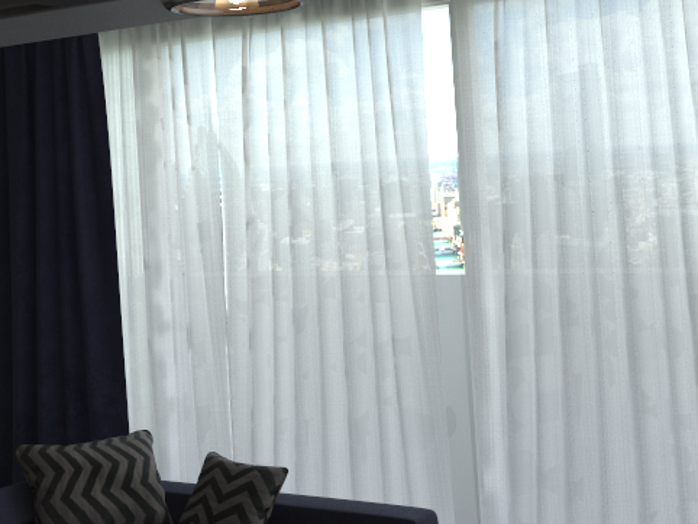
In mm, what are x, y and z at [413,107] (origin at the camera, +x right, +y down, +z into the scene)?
(275, -655, 5427)

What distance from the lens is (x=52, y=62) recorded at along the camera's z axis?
252 inches

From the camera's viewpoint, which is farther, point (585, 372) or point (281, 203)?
point (281, 203)

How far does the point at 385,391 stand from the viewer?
18.5 feet

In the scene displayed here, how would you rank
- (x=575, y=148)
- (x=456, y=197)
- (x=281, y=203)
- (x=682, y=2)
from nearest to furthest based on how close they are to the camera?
(x=682, y=2) → (x=575, y=148) → (x=456, y=197) → (x=281, y=203)

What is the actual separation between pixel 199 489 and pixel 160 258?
4.56ft

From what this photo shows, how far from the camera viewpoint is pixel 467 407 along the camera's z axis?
18.2 feet

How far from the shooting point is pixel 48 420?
653 cm

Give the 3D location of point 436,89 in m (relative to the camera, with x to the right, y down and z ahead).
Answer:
(0.38, -0.75, 5.50)

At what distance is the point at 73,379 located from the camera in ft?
21.2

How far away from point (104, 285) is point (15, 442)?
99cm

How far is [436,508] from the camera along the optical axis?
5551 millimetres

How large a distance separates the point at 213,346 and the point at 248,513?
1.18 m

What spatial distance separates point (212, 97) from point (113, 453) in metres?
1.71

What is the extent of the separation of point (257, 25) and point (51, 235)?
1.59 metres

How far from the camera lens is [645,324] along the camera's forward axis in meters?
4.97

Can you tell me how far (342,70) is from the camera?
5612mm

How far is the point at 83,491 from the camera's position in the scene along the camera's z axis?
521 cm

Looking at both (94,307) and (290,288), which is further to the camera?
(94,307)

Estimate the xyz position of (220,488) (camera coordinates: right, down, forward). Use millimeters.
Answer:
(-509, 886, 5177)

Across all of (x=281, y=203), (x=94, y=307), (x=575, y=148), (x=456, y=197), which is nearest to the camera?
(x=575, y=148)

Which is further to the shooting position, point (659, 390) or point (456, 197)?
point (456, 197)

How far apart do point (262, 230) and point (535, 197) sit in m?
1.37
